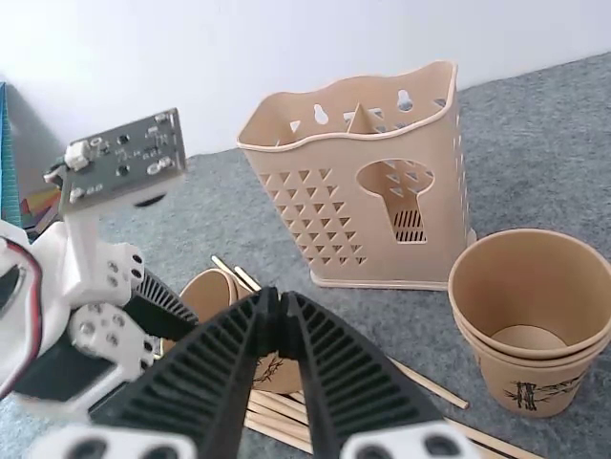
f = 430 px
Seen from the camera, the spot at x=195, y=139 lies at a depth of 643 mm.
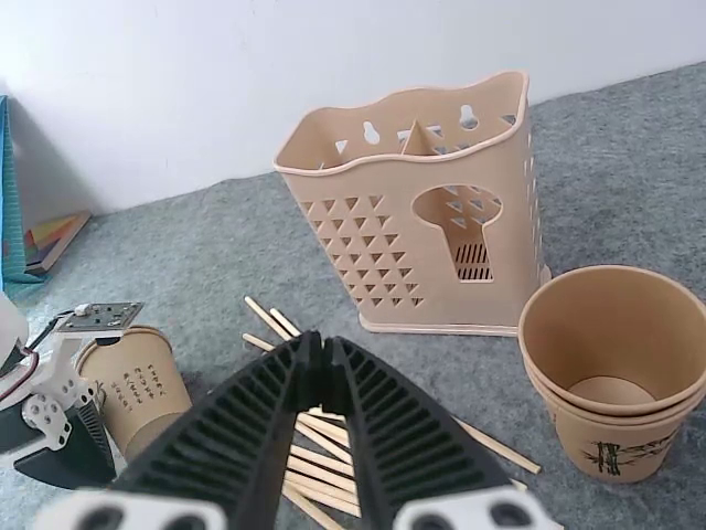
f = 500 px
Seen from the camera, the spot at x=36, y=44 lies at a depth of 561 mm.
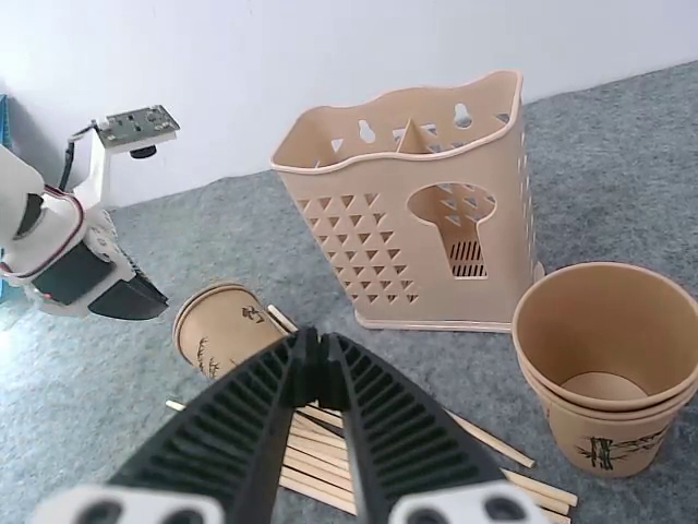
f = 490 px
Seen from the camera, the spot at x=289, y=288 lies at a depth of 459 mm.
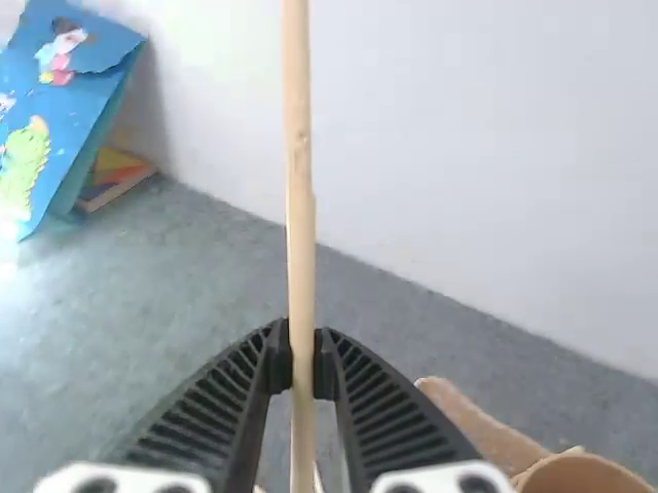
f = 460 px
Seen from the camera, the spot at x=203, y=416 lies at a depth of 90 mm.
